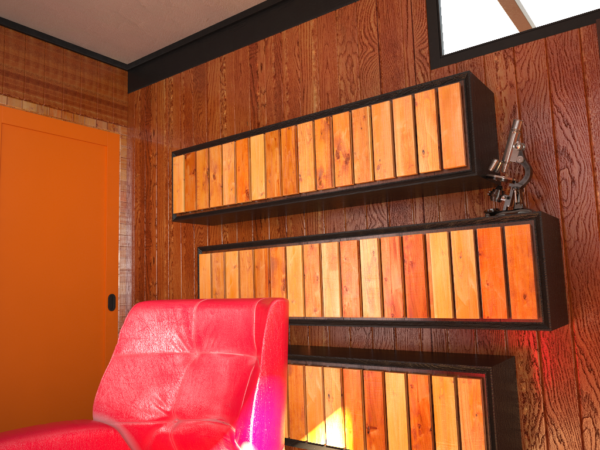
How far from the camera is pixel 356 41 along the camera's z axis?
8.38 ft

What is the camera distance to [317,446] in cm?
217

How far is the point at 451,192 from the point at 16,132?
2483 mm

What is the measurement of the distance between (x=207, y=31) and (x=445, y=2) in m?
1.50

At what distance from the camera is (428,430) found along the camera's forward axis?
1.86 metres

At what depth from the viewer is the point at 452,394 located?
1.82m

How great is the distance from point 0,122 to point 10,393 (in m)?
1.52

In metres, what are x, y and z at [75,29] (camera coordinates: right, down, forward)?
(-1.37, -1.19, 3.16)

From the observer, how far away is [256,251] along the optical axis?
242cm

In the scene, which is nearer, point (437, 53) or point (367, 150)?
point (367, 150)

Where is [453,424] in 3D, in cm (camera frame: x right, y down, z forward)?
(54, 70, 181)

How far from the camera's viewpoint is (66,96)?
3.29 meters

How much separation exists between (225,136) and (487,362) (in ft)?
6.28

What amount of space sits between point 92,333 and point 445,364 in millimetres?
2341

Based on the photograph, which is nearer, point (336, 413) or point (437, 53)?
point (336, 413)

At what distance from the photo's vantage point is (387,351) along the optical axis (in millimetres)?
2251

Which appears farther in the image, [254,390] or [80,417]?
[80,417]

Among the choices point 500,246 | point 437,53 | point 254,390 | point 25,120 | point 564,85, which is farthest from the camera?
point 25,120

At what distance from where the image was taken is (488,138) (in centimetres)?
200

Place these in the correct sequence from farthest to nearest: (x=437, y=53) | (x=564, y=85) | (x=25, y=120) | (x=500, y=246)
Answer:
(x=25, y=120)
(x=437, y=53)
(x=564, y=85)
(x=500, y=246)

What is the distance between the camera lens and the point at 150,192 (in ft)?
11.3

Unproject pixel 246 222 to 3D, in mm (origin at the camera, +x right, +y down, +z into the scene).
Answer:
(-299, -11, 2901)

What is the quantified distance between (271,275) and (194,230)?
965mm
